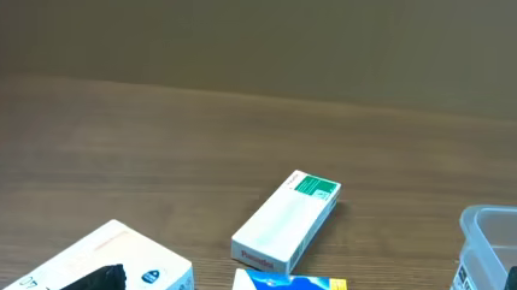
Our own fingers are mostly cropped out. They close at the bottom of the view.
Q1. What distance is the white box at (270, 242) from the camera at?
[a] 305 mm
[b] 201 mm
[c] 708 mm
[d] 465 mm
A1. [a] 305 mm

Q2. Must the end effector translate rightward to align with the white box at (270, 242)?
[a] Yes
[b] No
A2. [b] No

